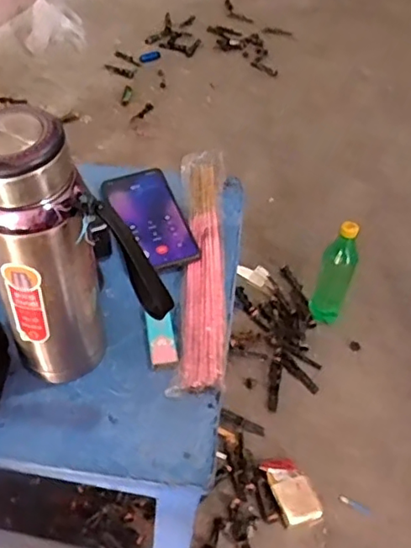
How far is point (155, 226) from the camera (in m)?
0.650
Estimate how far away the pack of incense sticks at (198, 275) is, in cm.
62.1
